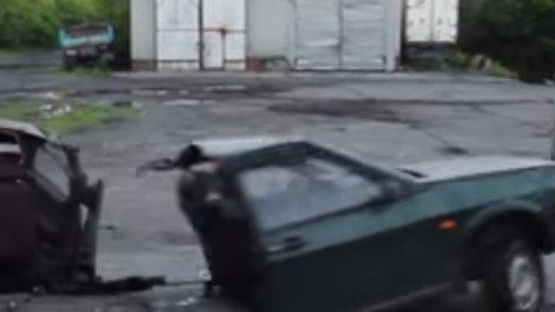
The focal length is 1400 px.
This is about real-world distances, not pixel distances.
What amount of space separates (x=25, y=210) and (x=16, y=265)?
54 cm

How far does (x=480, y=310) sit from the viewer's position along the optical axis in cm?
1090

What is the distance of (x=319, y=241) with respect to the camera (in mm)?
9465

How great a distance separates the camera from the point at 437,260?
10.1 meters

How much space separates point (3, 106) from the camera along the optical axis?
32.1m

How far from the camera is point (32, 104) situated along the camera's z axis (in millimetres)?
33578

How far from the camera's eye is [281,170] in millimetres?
9604

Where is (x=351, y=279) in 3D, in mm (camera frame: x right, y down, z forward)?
(508, 852, 9668)

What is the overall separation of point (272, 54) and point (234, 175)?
44.6 m

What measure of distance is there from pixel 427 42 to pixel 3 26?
3066cm

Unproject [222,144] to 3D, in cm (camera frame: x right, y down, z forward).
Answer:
(-39, -8, 996)

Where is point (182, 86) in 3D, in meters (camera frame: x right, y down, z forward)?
(-2.98, -2.18, 43.80)

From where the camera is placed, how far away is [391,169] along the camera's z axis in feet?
33.5

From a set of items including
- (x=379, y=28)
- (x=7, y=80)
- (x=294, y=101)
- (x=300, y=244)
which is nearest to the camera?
(x=300, y=244)

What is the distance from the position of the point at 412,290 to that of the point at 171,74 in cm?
4221

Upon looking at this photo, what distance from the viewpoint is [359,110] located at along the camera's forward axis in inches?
1298

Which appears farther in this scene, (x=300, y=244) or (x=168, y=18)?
(x=168, y=18)

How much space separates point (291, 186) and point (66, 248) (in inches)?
91.1

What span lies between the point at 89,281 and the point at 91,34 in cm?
4439

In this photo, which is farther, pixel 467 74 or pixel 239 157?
pixel 467 74

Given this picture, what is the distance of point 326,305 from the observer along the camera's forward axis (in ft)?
31.5

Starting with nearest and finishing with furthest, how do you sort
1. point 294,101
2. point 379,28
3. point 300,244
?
point 300,244 < point 294,101 < point 379,28

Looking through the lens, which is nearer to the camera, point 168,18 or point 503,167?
point 503,167
